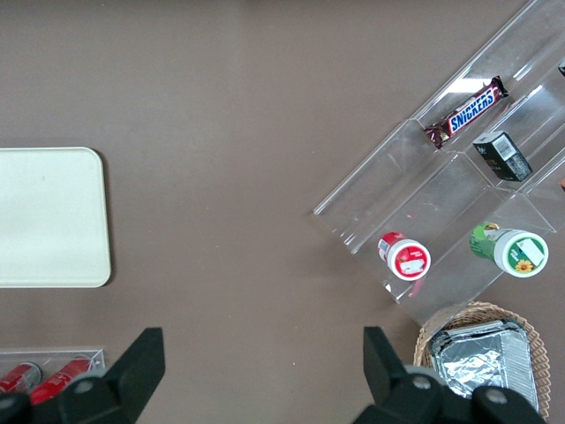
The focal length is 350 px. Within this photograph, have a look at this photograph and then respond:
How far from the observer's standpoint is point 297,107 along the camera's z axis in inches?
23.42

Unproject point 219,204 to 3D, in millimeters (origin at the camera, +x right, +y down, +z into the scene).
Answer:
(-122, -9, 623)

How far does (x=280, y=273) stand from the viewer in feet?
2.081

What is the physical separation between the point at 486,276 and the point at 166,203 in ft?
1.814

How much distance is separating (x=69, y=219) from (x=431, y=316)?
657 mm

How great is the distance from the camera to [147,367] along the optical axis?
12.3cm

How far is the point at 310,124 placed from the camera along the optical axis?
599 mm

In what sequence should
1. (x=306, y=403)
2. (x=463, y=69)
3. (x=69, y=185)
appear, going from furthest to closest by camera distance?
(x=306, y=403)
(x=69, y=185)
(x=463, y=69)

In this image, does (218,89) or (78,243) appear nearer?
(218,89)

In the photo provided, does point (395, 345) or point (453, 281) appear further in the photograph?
point (395, 345)

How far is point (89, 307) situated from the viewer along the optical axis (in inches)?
26.05

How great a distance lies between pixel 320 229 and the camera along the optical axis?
2.041 ft

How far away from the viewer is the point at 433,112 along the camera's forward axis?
1.909 ft

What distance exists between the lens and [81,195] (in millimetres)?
628

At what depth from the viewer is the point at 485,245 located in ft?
1.428

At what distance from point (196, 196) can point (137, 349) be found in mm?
520

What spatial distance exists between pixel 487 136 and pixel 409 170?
0.457 ft

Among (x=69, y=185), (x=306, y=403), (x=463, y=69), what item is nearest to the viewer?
(x=463, y=69)

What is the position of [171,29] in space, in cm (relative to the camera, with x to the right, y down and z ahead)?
(-19.3, -29.9, 58.5)

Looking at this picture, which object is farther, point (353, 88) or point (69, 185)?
point (69, 185)

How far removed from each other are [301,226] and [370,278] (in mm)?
158

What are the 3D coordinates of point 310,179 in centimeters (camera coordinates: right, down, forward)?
(3.9, -5.2, 61.2)

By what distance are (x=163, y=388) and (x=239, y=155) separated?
466 millimetres
